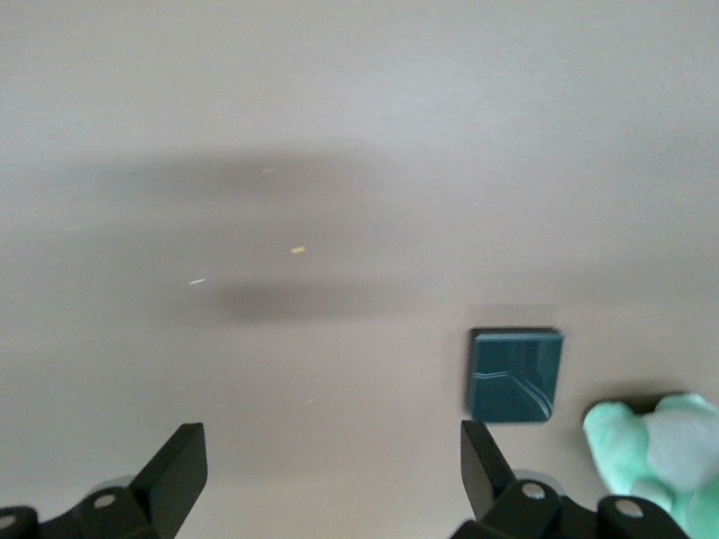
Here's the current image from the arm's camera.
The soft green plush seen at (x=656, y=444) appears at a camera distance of three hundred seventeen millimetres.
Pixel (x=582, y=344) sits three hundred fifty-nine millimetres from the camera.
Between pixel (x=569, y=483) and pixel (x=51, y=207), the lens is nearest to pixel (x=51, y=207).
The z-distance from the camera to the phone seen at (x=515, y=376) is three hundred fifty-seven millimetres.
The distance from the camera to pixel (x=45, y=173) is three hundred ten millimetres.
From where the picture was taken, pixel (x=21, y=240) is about three hundred twenty-three millimetres away.
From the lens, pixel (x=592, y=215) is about three hundred twenty-seven millimetres away.
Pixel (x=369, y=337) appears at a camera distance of three hundred fifty-three millimetres.
